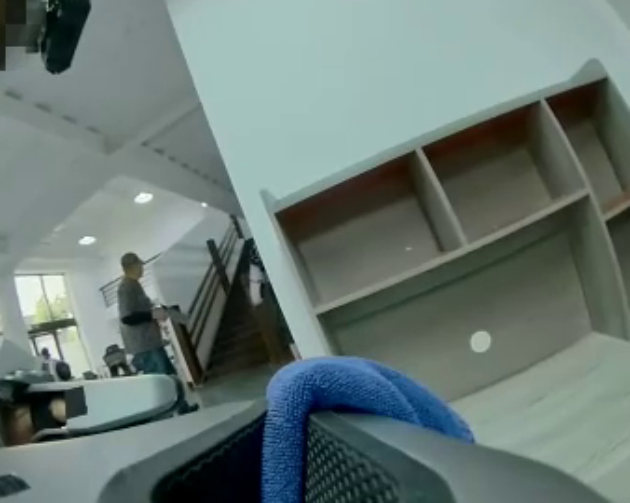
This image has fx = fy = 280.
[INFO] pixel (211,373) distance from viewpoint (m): 3.79
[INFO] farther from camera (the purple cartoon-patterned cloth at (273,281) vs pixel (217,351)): can't see any purple cartoon-patterned cloth
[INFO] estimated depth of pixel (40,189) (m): 1.92
